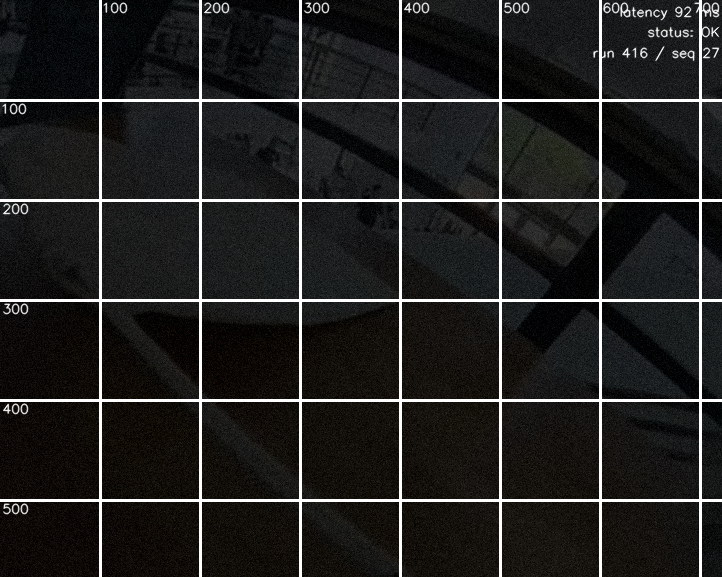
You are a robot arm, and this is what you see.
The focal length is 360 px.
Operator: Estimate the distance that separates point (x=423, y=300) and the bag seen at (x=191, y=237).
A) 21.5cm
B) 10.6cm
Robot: A)
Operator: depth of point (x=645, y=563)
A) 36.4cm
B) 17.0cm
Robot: B)
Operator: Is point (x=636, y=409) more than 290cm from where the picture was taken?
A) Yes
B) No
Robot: B)
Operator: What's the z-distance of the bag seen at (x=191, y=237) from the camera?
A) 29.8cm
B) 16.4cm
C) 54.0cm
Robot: A)
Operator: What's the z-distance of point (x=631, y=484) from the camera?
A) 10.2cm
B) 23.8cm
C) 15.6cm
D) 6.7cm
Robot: B)
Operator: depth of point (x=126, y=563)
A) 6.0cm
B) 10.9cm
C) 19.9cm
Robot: B)
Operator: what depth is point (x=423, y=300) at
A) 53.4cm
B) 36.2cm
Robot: B)
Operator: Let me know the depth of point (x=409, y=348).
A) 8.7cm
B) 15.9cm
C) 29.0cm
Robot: C)
